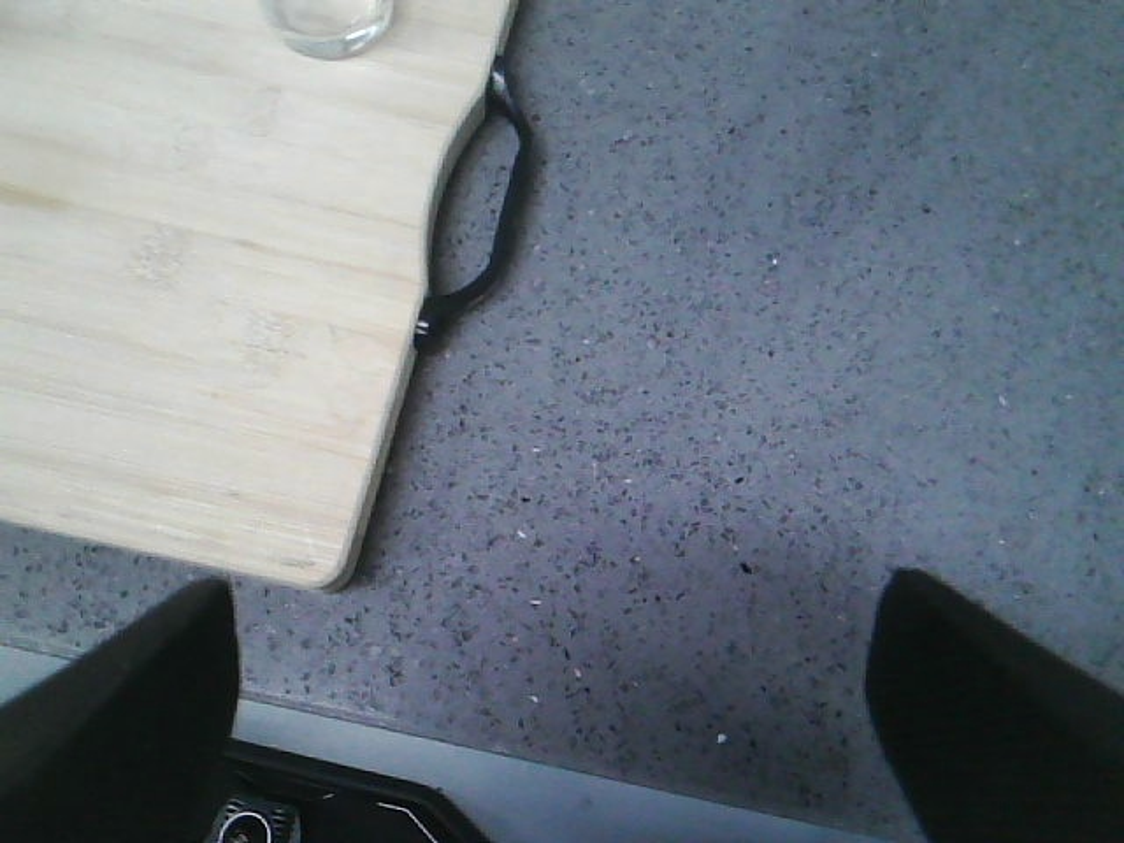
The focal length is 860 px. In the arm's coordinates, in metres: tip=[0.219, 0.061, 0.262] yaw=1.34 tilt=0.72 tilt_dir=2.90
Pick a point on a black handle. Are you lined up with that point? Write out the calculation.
Black handle: at (443, 308)
Spot straight below the gripper: (571, 686)
Error right in the image ~ -0.039 m
Error up in the image ~ 0.117 m
Image right, in the arm's axes = (cos(yaw), sin(yaw)) = (cos(1.34), sin(1.34)) = (0.229, 0.973)
Image up, in the arm's axes = (-sin(yaw), cos(yaw)) = (-0.973, 0.229)
Move = error right * image right + error up * image up = -0.039 * (0.229, 0.973) + 0.117 * (-0.973, 0.229) = (-0.123, -0.011) m
Goal = tip + move = (0.219, 0.061) + (-0.123, -0.011) = (0.096, 0.050) m
Length of the move = sqrt((-0.123)**2 + (-0.011)**2) = 0.123 m
Lined up (within 0.02 m)? 0.123 >= 0.02, so no
